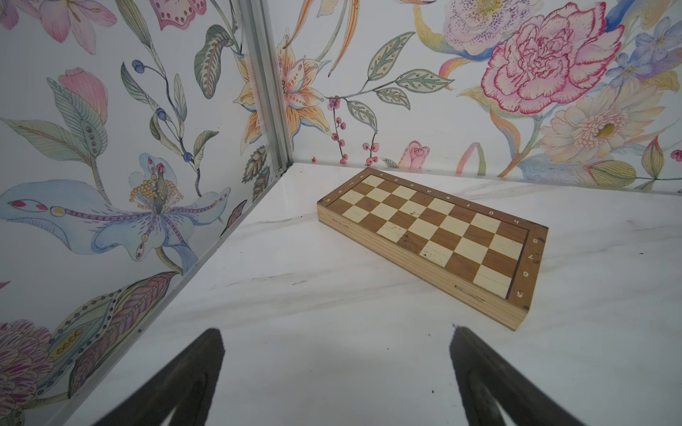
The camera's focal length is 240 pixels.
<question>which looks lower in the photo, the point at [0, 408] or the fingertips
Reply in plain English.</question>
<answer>In the photo, the point at [0, 408] appears lower than the fingertips.</answer>
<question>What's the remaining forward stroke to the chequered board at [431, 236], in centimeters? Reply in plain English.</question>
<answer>Along where the gripper points, the separation between its tips and the chequered board at [431, 236] is 15.6 centimeters.</answer>
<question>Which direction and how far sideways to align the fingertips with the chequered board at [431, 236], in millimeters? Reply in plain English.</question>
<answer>The lateral move that lines the hand up with the chequered board at [431, 236] is 102 millimeters to the right.</answer>
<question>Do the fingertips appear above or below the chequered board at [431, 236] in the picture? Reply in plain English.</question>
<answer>In the picture, the fingertips are below the chequered board at [431, 236].</answer>
